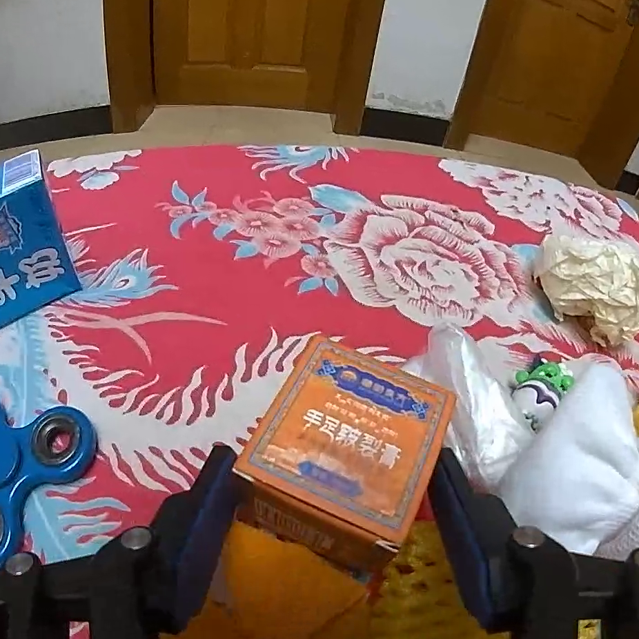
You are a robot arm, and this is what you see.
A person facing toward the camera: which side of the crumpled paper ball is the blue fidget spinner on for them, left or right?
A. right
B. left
A.

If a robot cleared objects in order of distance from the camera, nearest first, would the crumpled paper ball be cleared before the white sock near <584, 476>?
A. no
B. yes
A.

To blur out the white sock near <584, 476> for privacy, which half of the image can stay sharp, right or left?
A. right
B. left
B.

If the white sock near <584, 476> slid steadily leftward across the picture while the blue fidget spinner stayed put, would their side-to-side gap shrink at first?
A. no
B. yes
B.

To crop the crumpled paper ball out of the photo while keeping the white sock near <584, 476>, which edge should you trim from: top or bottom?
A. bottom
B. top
B.

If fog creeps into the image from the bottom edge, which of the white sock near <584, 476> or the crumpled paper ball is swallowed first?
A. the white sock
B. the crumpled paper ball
A.

